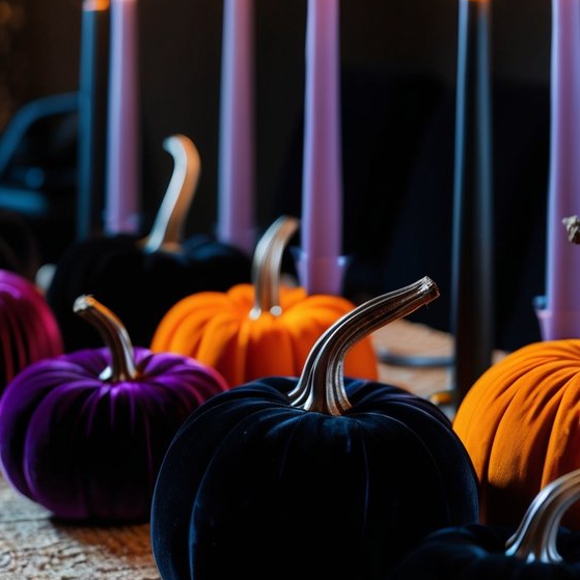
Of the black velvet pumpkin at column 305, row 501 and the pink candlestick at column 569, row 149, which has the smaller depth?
black velvet pumpkin
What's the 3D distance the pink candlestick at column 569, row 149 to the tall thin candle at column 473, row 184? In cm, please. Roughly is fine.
7
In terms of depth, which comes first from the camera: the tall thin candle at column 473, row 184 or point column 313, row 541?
point column 313, row 541
